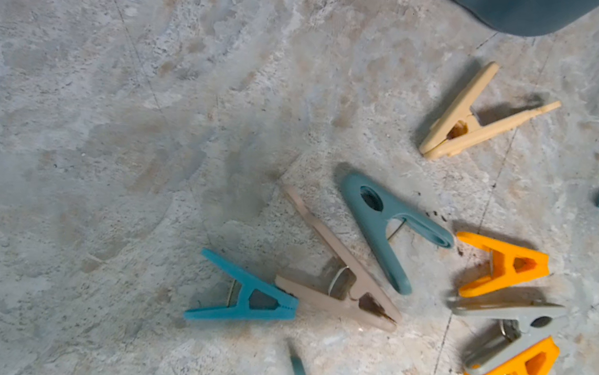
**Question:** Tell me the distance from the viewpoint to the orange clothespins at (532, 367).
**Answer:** about 163 mm

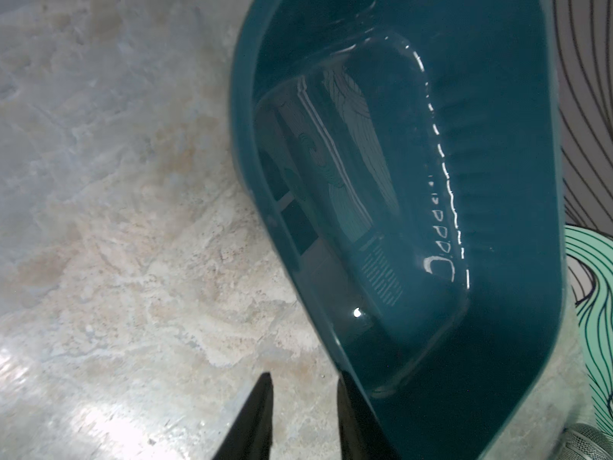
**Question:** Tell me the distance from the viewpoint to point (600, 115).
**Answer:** about 240 mm

